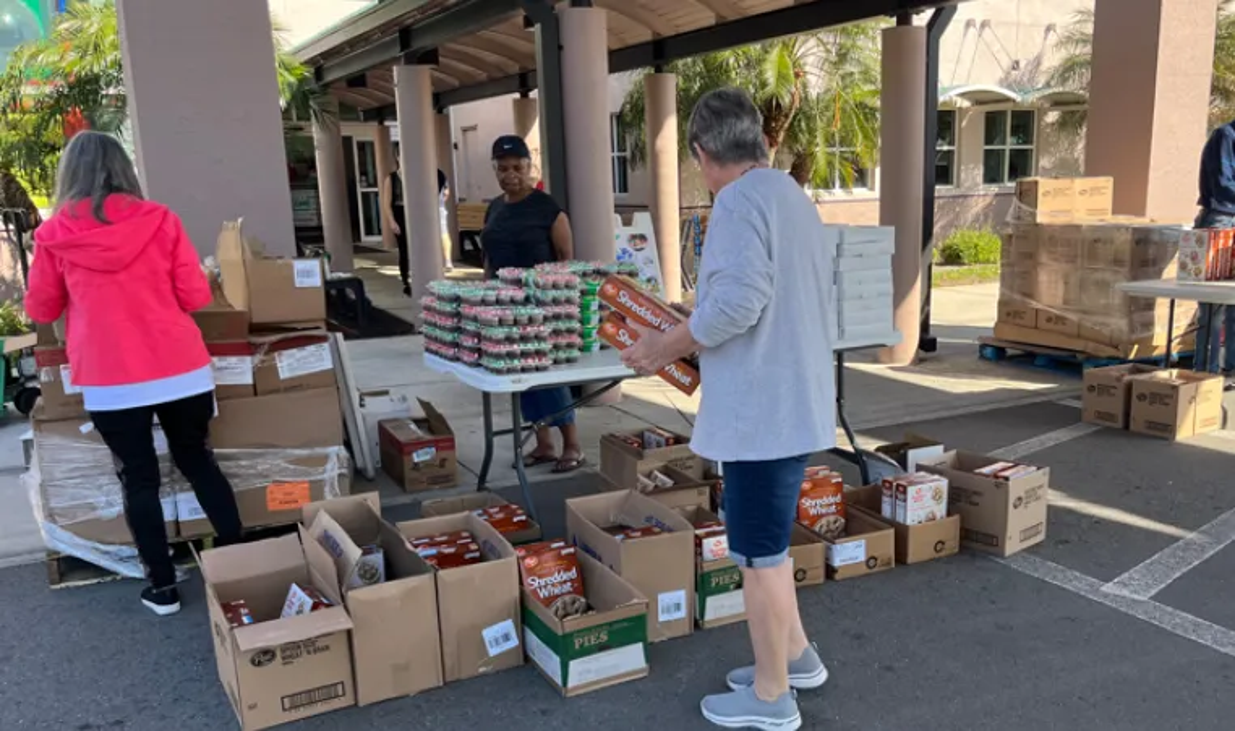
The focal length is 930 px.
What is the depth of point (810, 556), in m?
3.871
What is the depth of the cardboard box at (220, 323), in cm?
430.9
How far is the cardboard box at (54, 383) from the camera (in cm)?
407.6
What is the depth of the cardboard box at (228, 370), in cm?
432.0
